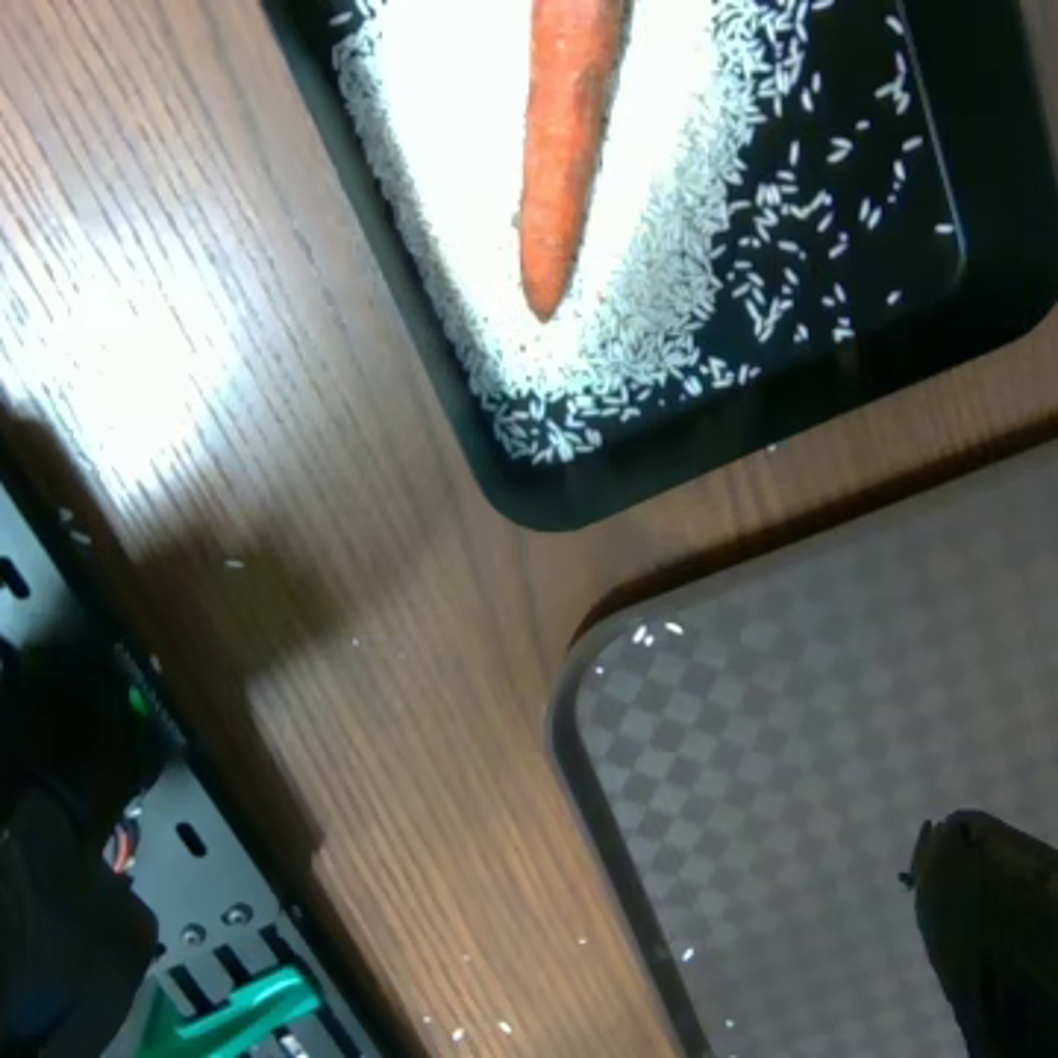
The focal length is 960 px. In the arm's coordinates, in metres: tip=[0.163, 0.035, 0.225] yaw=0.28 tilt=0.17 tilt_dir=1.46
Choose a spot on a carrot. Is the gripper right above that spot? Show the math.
Carrot: at (571, 101)
Going straight down, the gripper lands at: (418, 420)
Offset right in the picture: about 0.043 m
Offset up in the picture: about 0.097 m
Picture right, in the arm's axes = (cos(yaw), sin(yaw)) = (cos(0.28), sin(0.28)) = (0.961, 0.276)
Picture up, in the arm's axes = (-sin(yaw), cos(yaw)) = (-0.276, 0.961)
Move = offset right * picture right + offset up * picture up = 0.043 * (0.961, 0.276) + 0.097 * (-0.276, 0.961) = (0.015, 0.105) m
Target = tip + move = (0.163, 0.035) + (0.015, 0.105) = (0.178, 0.140) m
Length of the move = sqrt(0.015^2 + 0.105^2) = 0.106 m
Lined up (within 0.02 m)? 0.106 >= 0.02, so no
